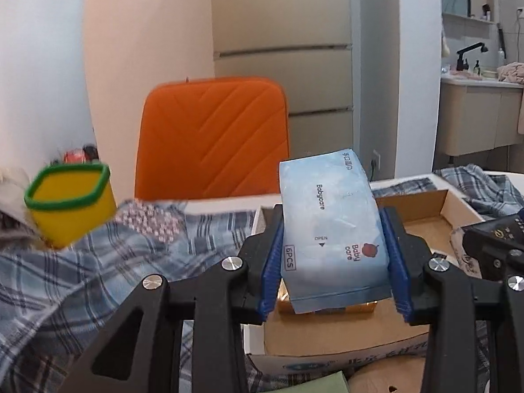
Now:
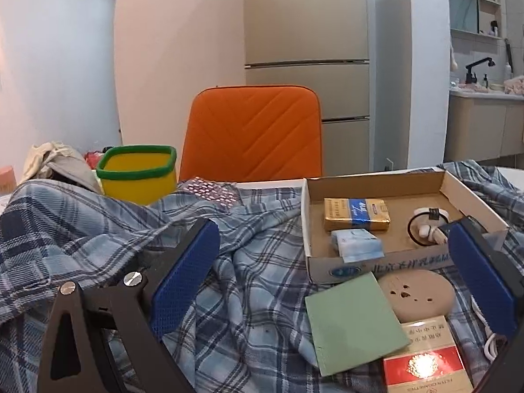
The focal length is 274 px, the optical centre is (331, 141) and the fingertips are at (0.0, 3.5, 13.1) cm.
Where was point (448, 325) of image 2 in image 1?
out of view
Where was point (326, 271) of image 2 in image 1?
[279, 366]
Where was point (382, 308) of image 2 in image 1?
out of view
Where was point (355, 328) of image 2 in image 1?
out of view
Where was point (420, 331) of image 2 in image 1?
out of view
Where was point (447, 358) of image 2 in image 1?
out of view
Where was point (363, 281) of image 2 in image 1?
[326, 387]
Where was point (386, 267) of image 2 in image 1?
[366, 359]
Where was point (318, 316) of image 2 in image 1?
out of view
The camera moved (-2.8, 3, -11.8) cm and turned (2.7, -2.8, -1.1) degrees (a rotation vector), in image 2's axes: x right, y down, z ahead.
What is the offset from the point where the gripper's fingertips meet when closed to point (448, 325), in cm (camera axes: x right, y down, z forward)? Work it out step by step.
In image 1: out of view, so can't triangulate
Estimated depth ≈ 18.3 cm
Right of the camera ≈ 10.2 cm
Down from the camera ≈ 16.0 cm
Offset = (right, down, depth) - fingertips = (10.2, 16.0, 18.3) - (0.0, 3.5, 13.1) = (10.2, 12.5, 5.2) cm
Between the fingers? no
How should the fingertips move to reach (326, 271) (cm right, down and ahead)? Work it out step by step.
In image 1: (279, 366)
Lens distortion: too large to triangulate
Estimated depth ≈ 24.9 cm
Right of the camera ≈ -0.5 cm
Down from the camera ≈ 12.8 cm
Offset = (right, down, depth) - fingertips = (-0.5, 12.8, 24.9) - (0.0, 3.5, 13.1) = (-0.5, 9.3, 11.8) cm
Between the fingers? no
